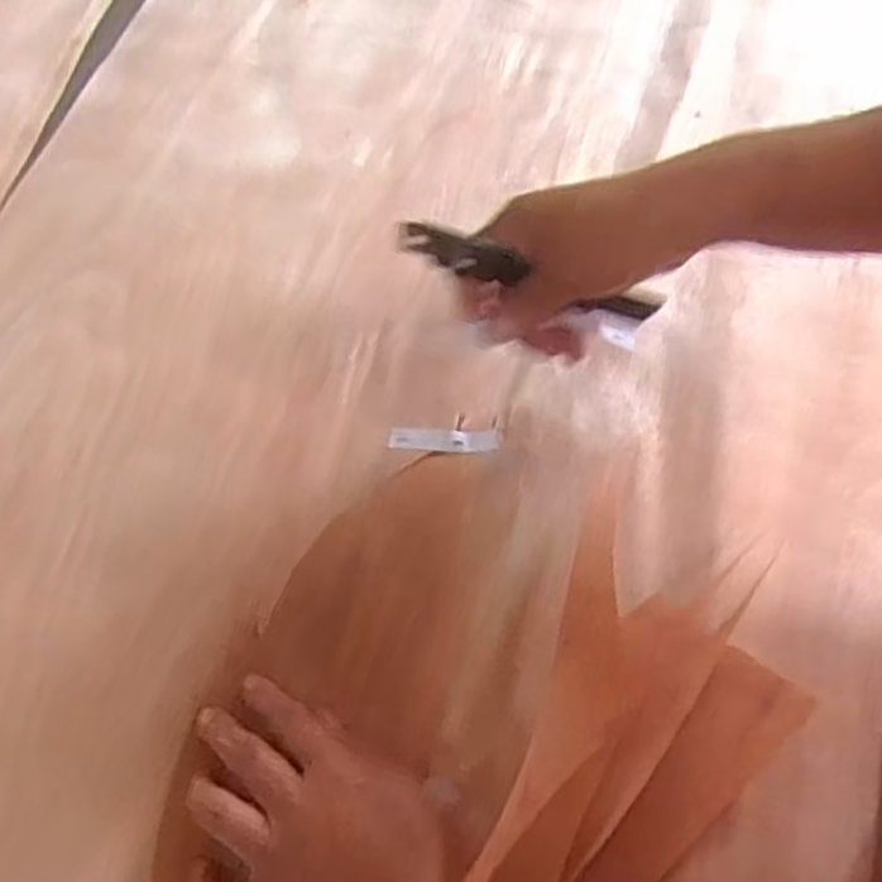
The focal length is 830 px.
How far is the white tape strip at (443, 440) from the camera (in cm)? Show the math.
Edge pixels: (388, 440), (500, 441)
True size ≈ 6.5 cm
Size in the image = √((500 − 388)² + (441 − 440)²) = 112 px
Depth = focal length × true size ÷ size in the image = 830 × 6.5 ÷ 112 = 48.2 cm
